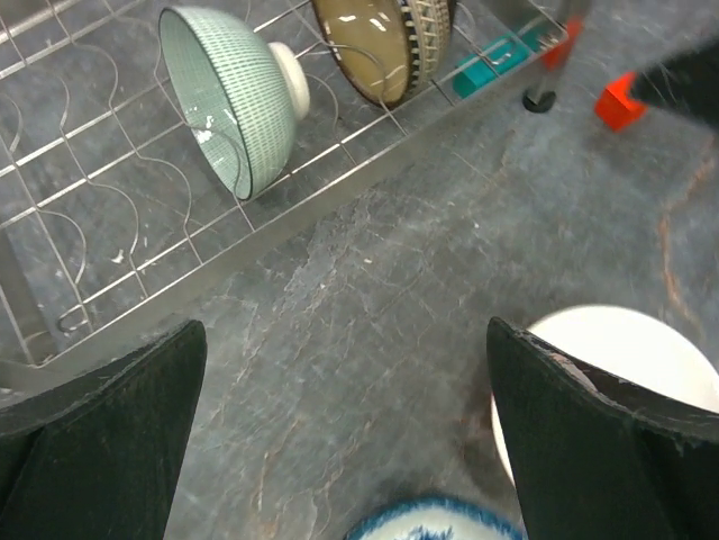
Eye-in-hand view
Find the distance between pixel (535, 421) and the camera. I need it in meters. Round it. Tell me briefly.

The camera is separated from pixel (535, 421) by 0.11 m.

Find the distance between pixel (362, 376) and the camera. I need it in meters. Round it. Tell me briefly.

The camera is separated from pixel (362, 376) by 0.31 m.

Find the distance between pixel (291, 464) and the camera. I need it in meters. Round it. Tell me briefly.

The camera is separated from pixel (291, 464) by 0.30 m.

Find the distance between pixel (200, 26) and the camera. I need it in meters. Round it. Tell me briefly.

The camera is separated from pixel (200, 26) by 0.24 m.

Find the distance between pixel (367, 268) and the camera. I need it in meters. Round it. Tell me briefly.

The camera is separated from pixel (367, 268) by 0.34 m.

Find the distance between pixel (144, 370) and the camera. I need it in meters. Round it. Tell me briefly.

The camera is separated from pixel (144, 370) by 0.10 m.

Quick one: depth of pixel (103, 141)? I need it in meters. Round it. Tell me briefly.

Pixel (103, 141) sits 0.39 m from the camera.

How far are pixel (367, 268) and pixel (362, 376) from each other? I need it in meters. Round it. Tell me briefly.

Going straight from pixel (367, 268) to pixel (362, 376) covers 0.07 m.

